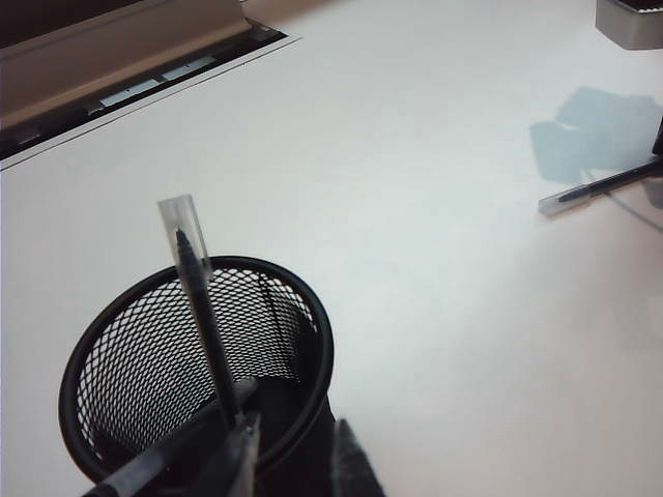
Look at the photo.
Answer this for the image: point column 374, row 276 closer to the camera than point column 327, row 27? Reply YES or NO. YES.
From this vantage point, how far off is point column 164, row 37? Use cm. Roughly is fine. 55 cm.
Which would the camera see as farther away: point column 146, row 397 or point column 618, row 284? Point column 618, row 284.
